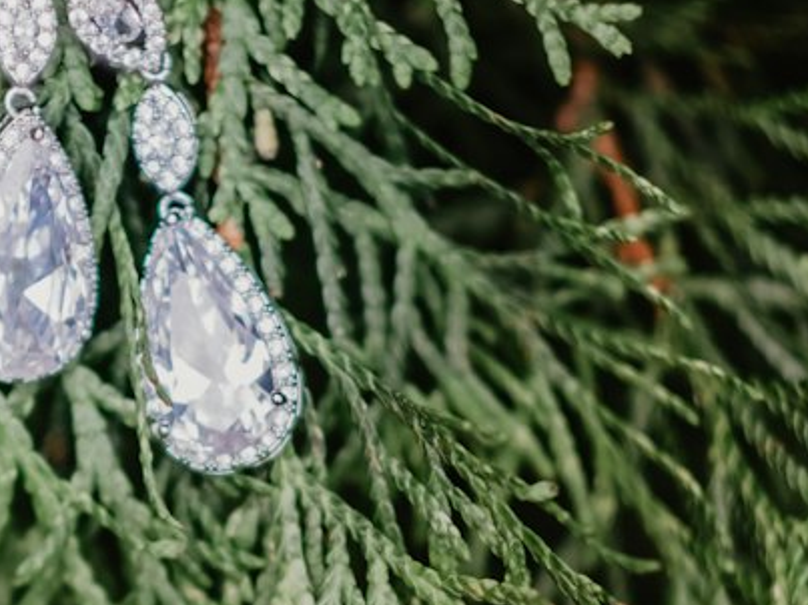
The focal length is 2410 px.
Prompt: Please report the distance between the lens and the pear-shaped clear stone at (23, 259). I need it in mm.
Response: 155

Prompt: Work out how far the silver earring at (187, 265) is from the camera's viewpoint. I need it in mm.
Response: 158

